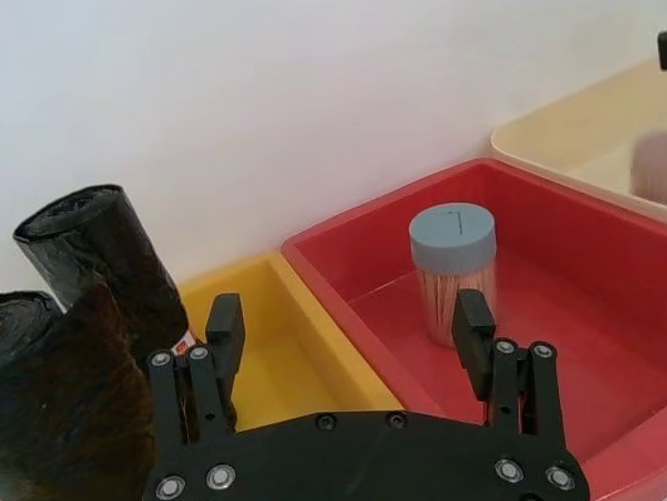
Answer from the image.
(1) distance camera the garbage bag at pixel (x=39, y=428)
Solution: 14.3 cm.
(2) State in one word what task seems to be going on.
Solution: Sorting
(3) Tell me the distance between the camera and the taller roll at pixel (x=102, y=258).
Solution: 22.1 cm.
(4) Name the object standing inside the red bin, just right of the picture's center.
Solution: A container of toothpicks
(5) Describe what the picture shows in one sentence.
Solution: A black robotic gripper is held over yellow, red and cream bins, with rolls of shiny black plastic on the left and a grey-lidded container of toothpicks in the red bin.
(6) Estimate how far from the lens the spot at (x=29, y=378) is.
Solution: 13.8 cm.
